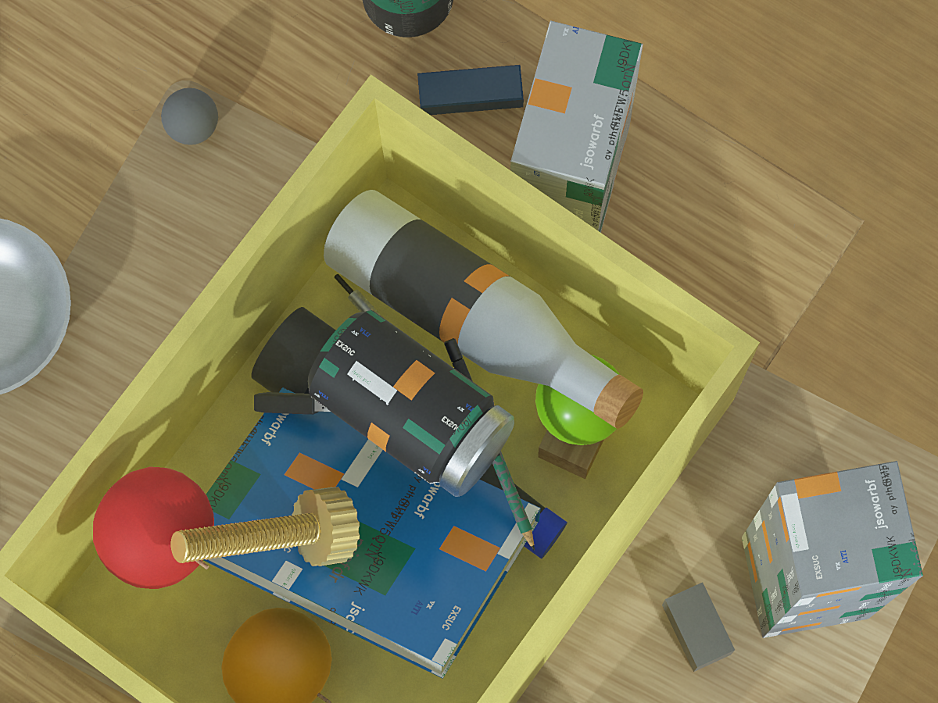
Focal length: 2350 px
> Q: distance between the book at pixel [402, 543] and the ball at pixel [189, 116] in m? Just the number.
0.35
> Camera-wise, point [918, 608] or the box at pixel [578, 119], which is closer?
box at pixel [578, 119]
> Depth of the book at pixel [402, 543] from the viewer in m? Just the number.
1.50
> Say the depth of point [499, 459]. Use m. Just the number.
1.50
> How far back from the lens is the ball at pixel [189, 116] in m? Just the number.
1.63
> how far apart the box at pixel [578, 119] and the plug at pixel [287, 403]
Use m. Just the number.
0.27
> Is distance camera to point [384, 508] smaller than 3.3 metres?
yep
